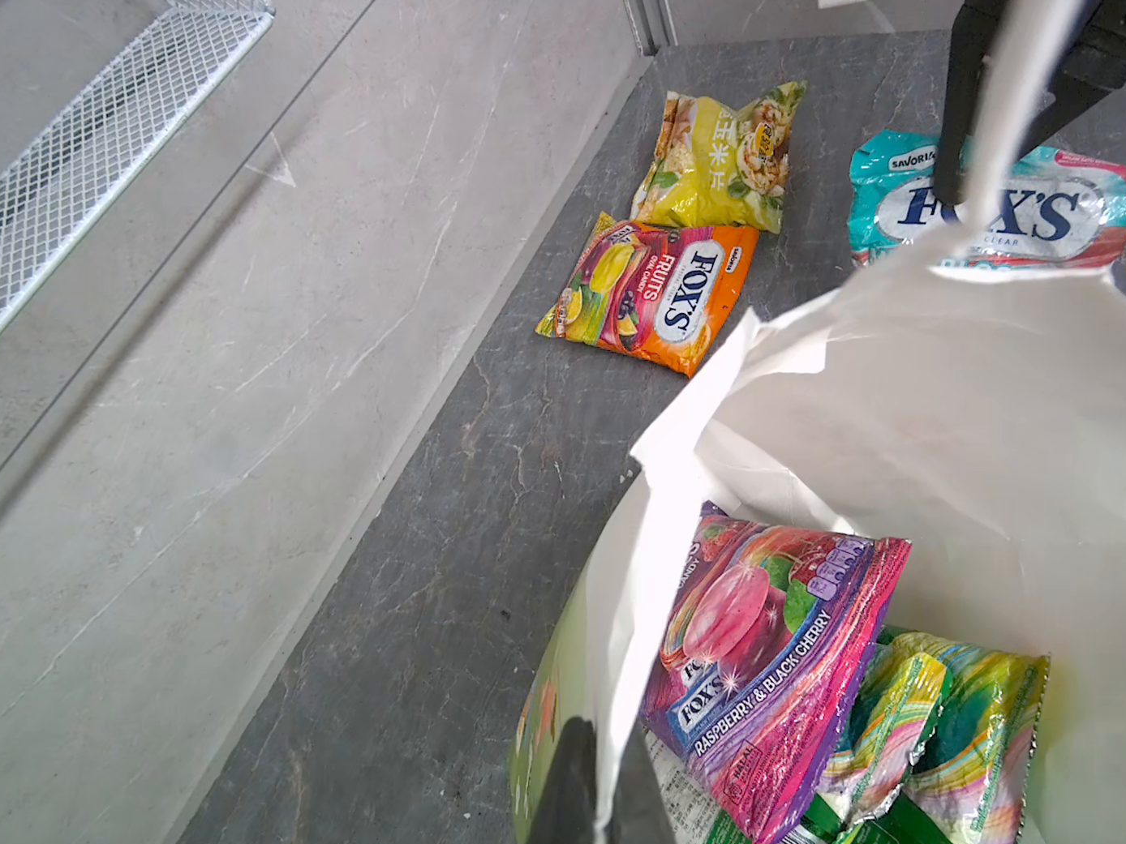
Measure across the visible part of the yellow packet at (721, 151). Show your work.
Actual size ≈ 11.6 cm
Edges: (658, 140), (788, 164)
Apparent size = √((788 − 658)² + (164 − 140)²) = 132 px
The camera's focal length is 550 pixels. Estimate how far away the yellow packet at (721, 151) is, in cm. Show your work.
Distance = focal length × actual size ÷ apparent size = 550 × 11.6 ÷ 132 = 48.3 cm
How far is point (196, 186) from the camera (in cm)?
36.0
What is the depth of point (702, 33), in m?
0.616
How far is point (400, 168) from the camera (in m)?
0.468
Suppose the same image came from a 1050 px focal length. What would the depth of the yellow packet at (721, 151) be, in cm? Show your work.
Distance = focal length × actual size ÷ apparent size = 1050 × 11.6 ÷ 132 = 92.3 cm
